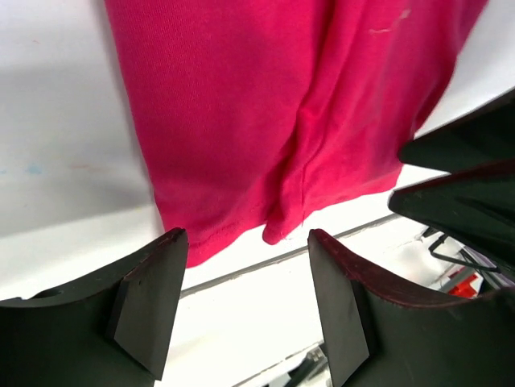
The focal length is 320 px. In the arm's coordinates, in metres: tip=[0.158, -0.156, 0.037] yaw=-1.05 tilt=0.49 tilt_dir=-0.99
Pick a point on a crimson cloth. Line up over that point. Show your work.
Crimson cloth: at (276, 109)
Going straight down, the gripper lands at: (230, 204)
Offset right in the picture: about 0.028 m
Offset up in the picture: about 0.045 m
Picture right, in the arm's axes = (cos(yaw), sin(yaw)) = (cos(-1.05), sin(-1.05)) = (0.498, -0.867)
Picture up, in the arm's axes = (-sin(yaw), cos(yaw)) = (0.867, 0.498)
Move = offset right * picture right + offset up * picture up = 0.028 * (0.498, -0.867) + 0.045 * (0.867, 0.498) = (0.053, -0.002) m
New position = tip + move = (0.158, -0.156) + (0.053, -0.002) = (0.211, -0.158) m
Length of the move = sqrt(0.053^2 + (-0.002)^2) = 0.053 m
Already lined up (within 0.02 m)? 0.053 >= 0.02, so no
